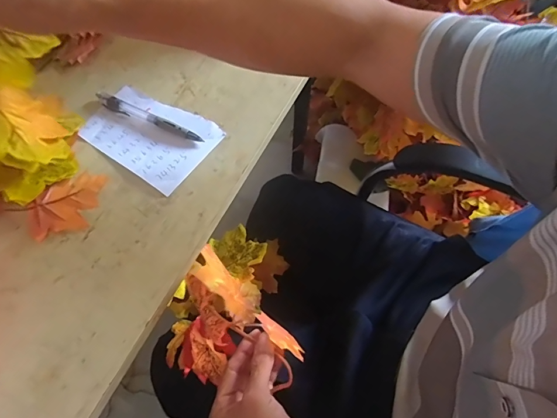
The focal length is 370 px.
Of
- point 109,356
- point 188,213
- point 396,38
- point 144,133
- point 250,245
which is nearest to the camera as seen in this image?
point 396,38

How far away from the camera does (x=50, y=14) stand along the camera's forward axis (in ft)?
0.833

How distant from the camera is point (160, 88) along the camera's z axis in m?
0.425

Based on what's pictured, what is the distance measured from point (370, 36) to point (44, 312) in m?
0.348

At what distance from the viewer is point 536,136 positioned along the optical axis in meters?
0.235

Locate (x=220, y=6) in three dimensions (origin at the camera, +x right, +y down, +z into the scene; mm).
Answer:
(-43, -150, 270)

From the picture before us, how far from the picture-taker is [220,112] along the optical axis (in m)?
0.404

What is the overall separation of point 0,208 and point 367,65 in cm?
35.7

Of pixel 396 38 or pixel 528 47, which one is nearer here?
pixel 528 47

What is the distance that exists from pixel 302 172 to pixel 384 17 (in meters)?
0.969

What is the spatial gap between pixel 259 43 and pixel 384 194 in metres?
0.696

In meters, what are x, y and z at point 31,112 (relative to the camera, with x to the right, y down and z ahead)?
(-0.248, -0.096, 0.366)

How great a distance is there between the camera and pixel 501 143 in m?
0.254

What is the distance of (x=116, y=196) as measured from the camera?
14.21 inches

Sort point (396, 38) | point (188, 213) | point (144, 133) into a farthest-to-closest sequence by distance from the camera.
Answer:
point (144, 133) → point (188, 213) → point (396, 38)

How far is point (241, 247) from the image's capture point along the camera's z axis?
46.1cm

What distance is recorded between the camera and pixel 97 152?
384 millimetres

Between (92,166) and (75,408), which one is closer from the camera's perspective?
(75,408)

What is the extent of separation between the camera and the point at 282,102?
404mm

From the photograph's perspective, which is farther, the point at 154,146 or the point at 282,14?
the point at 154,146

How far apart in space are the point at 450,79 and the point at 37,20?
287 millimetres

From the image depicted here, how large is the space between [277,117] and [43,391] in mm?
324

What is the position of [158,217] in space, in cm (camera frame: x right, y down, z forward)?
(-11.5, 0.8, 35.3)
